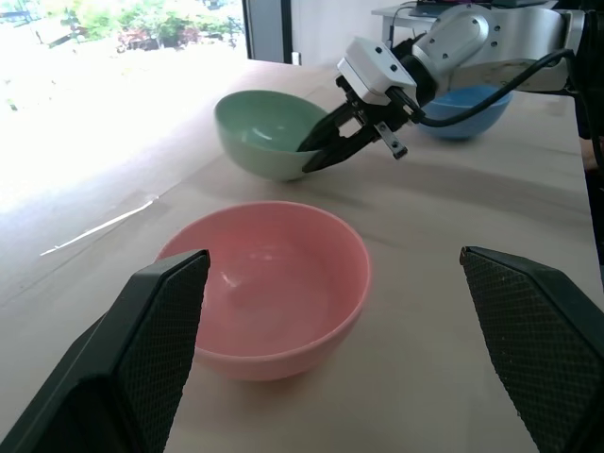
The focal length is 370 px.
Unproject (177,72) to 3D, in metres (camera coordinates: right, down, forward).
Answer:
(-0.250, -0.314, 0.740)

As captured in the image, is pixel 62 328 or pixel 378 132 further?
pixel 378 132

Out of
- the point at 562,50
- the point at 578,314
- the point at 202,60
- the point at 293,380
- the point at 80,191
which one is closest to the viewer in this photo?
the point at 578,314

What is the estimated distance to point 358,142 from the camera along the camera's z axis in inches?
13.59

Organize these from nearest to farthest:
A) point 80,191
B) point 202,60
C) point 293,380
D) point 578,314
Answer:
point 578,314 → point 293,380 → point 80,191 → point 202,60

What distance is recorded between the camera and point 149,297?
0.070 m

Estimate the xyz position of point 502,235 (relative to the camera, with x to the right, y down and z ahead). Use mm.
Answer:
(171, 6, 316)

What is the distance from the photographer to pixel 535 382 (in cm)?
7.2

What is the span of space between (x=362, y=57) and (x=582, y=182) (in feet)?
0.889

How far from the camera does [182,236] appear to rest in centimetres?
24.3

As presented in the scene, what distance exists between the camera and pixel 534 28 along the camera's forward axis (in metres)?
0.292

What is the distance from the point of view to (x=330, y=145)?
35.4 centimetres

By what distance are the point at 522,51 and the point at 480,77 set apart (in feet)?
0.119

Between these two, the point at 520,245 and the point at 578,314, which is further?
the point at 520,245

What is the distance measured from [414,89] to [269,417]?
0.265 m

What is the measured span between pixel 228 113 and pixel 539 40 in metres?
0.287

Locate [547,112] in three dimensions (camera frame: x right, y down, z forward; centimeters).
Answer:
(35.5, -16.7, 53.0)

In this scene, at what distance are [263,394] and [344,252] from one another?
9.9 centimetres

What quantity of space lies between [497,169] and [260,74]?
1.603ft

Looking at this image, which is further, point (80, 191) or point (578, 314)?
point (80, 191)

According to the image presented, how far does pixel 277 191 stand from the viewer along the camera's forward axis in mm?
379

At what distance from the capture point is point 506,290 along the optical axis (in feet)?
0.267

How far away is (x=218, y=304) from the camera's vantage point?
25.5 centimetres
